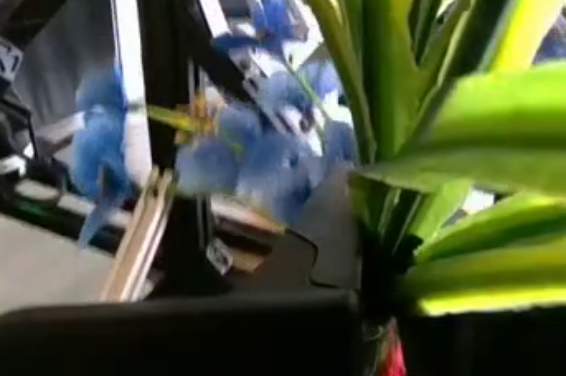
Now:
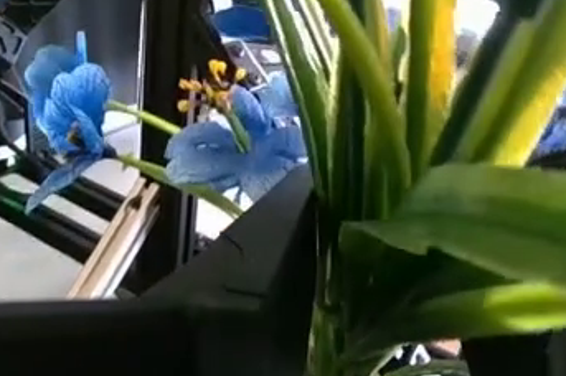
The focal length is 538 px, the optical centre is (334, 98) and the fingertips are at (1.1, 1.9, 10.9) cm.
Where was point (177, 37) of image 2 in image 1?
[170, 35]
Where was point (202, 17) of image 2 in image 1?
[191, 14]
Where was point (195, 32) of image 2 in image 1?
[187, 27]
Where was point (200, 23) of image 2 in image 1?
[190, 20]
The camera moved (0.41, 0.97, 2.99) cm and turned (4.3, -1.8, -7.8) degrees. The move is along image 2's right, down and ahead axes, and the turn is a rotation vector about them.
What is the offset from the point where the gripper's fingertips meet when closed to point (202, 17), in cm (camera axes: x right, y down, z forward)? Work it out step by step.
Same point in image 1: (191, 14)
Lens distortion: small
Corrected for the turn = (191, 14) rotated by (-4.3, 1.8, 7.8) degrees = (220, 38)
Shift in y = 38 − 17 = 21 px
Pixels from centre = 38 − 98 = -60 px
Depth = (focal length × move down − pixels from centre × move ahead) ÷ shift = (538 × 0.97 − (-60) × 2.99) ÷ 21 = (521.86 − (-179.4)) ÷ 21 = 701.26 ÷ 21 = 33.4 cm
Right of the camera = (x − centre x) × depth ÷ focal length = (202 − 334) × 33.4 ÷ 538 = -8.2 cm
Down from the camera = (y − centre y) × depth ÷ focal length = (17 − 98) × 33.4 ÷ 538 = -5.0 cm
From the fingertips = (right, down, depth) − fingertips = (-8.2, -5.0, 33.4) − (1.1, 1.9, 10.9) = (-9.3, -6.9, 22.5) cm
Would closing now pinch that exact spot? no
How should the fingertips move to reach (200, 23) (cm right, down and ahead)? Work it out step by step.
Same point in image 1: (190, 20)
Lens distortion: small
Corrected for the turn = (190, 20) rotated by (-4.3, 1.8, 7.8) degrees = (218, 44)
Shift in y = 44 − 23 = 21 px
Pixels from centre = 44 − 98 = -54 px
Depth = (focal length × move down − pixels from centre × move ahead) ÷ shift = (538 × 0.97 − (-54) × 2.99) ÷ 21 = (521.86 − (-161.46)) ÷ 21 = 683.32 ÷ 21 = 32.5 cm
Right of the camera = (x − centre x) × depth ÷ focal length = (200 − 334) × 32.5 ÷ 538 = -8.1 cm
Down from the camera = (y − centre y) × depth ÷ focal length = (23 − 98) × 32.5 ÷ 538 = -4.5 cm
From the fingertips = (right, down, depth) − fingertips = (-8.1, -4.5, 32.5) − (1.1, 1.9, 10.9) = (-9.2, -6.4, 21.6) cm
Would closing now pinch that exact spot? no
